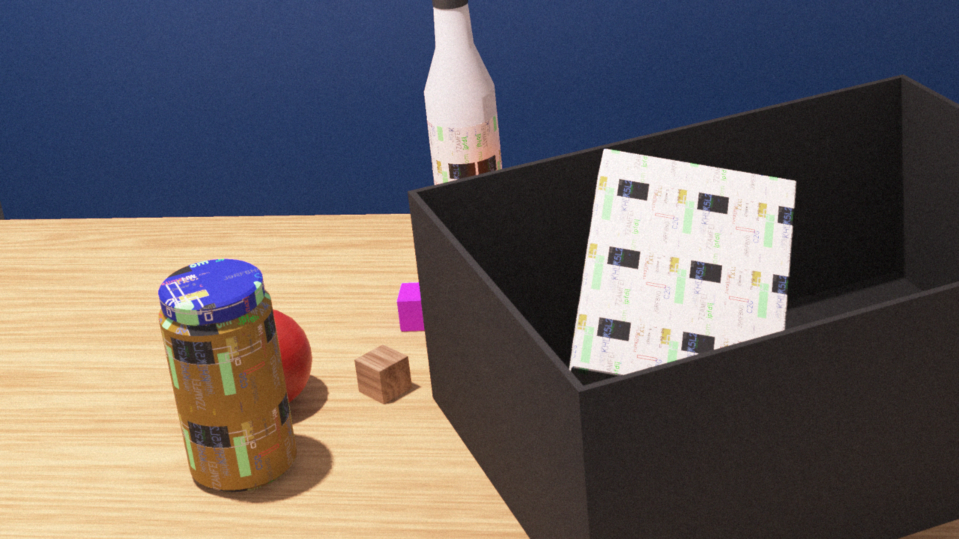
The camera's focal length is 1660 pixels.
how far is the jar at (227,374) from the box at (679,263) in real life ~307 mm
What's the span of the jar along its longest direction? ~160 mm
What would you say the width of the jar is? ~74 mm
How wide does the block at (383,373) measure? ~44 mm
